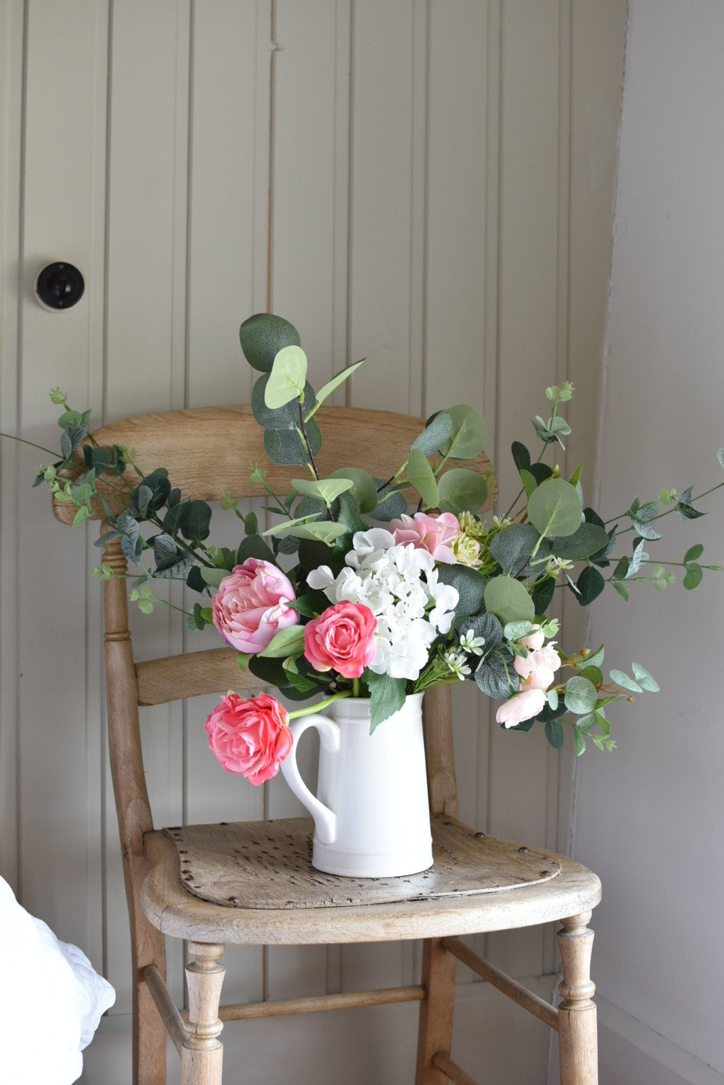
what depth is the chair backrest at
A rough figure will do.
5 ft
I'd like the distance from the camera to the pitcher handle. A rough figure will do.
4 ft
Verify: width of the chair backrest > 2 ft?
No
Compare the depth of the white flower cluster and the chair back slat at [239, 445]. Which is farther?
The chair back slat
Need depth of the chair seat at [359, 906] from the camera. A rough figure will do.
4 ft
